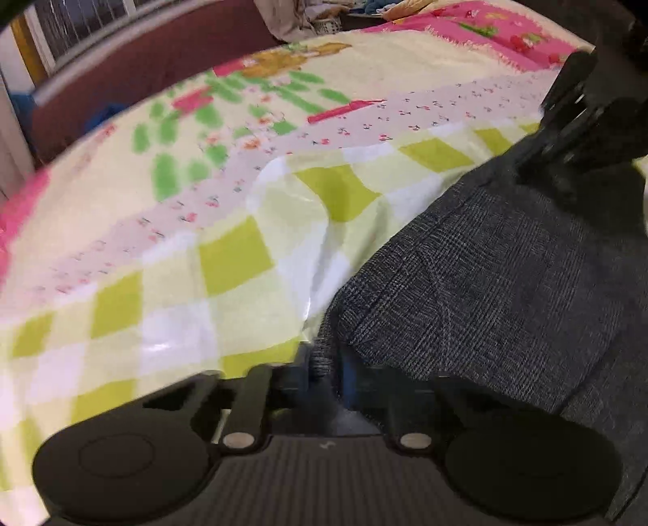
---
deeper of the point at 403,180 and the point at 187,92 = the point at 187,92
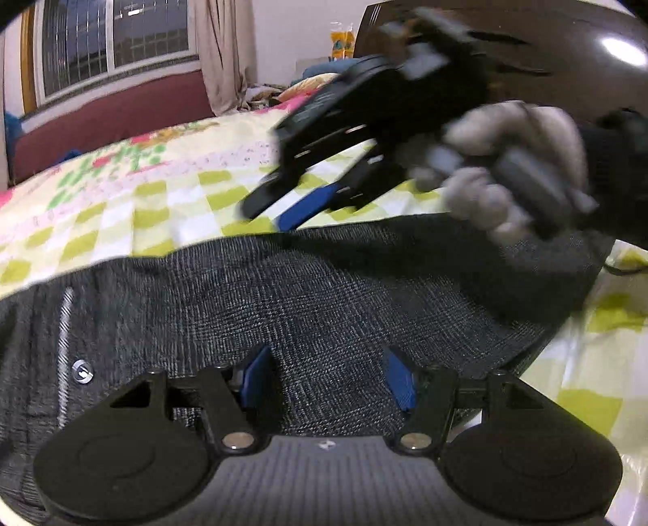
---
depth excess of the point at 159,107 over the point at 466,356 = 1366 millimetres
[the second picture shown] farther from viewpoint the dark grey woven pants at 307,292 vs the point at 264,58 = the point at 264,58
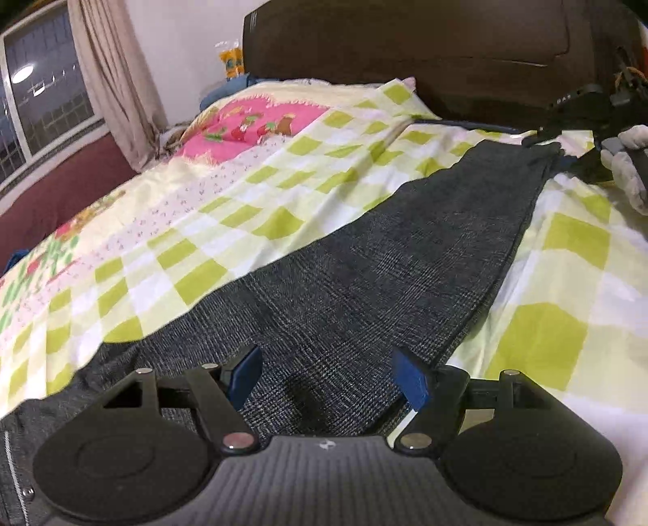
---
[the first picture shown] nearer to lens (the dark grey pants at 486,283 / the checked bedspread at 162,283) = the dark grey pants
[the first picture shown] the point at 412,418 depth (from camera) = 69 millimetres
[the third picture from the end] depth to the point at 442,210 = 197 millimetres
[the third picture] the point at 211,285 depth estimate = 286 millimetres
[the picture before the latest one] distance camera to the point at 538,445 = 47 millimetres
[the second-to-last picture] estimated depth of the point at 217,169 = 482 millimetres
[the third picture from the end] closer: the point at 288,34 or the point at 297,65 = the point at 297,65
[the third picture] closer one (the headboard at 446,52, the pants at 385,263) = the pants
